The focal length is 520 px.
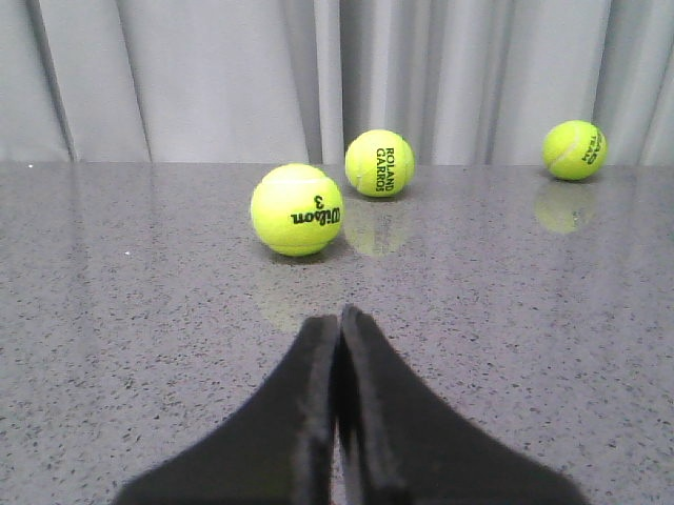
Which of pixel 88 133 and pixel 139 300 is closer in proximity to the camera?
pixel 139 300

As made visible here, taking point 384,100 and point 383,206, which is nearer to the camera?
point 383,206

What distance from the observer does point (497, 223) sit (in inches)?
17.74

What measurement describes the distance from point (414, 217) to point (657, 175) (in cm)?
32.8

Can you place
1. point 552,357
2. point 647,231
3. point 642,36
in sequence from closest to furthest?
point 552,357, point 647,231, point 642,36

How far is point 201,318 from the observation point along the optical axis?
304 mm

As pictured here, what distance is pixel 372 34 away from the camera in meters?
0.59

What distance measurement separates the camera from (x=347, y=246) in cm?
40.3

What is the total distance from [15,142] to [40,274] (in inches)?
13.87

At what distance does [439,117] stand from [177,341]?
44.9 centimetres

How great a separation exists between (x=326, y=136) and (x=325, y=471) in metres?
0.58

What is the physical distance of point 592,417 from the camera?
229 millimetres

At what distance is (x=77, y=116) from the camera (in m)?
0.61

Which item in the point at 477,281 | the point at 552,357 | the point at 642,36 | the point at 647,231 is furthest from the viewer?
the point at 642,36

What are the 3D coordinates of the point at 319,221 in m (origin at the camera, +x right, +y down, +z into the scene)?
(-0.012, -0.007, 0.355)

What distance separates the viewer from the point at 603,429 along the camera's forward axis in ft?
0.73

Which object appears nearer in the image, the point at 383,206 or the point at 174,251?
the point at 174,251

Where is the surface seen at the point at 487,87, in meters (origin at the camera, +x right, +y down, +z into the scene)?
(0.178, -0.171, 0.622)

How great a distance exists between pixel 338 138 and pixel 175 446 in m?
0.47

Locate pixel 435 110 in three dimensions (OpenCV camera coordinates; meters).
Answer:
(0.118, -0.146, 0.629)

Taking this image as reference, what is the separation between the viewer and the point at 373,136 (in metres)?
0.49

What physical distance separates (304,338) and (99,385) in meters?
0.19

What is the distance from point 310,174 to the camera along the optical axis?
14.27 inches
